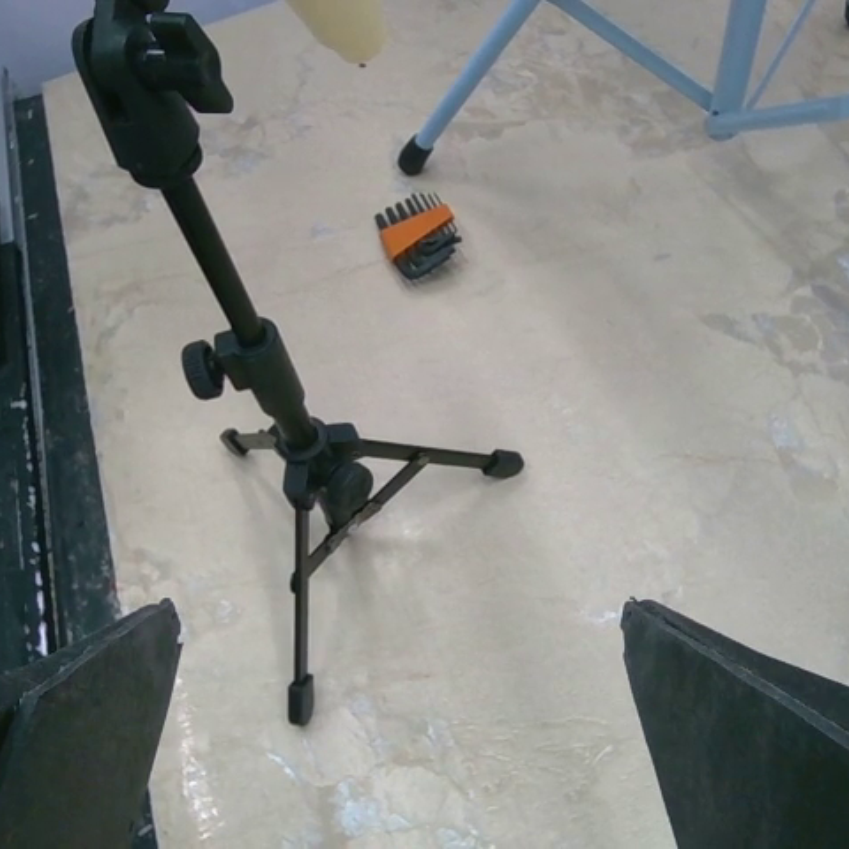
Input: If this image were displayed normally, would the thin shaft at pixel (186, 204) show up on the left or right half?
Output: left
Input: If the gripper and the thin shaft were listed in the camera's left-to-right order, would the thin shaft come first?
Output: yes
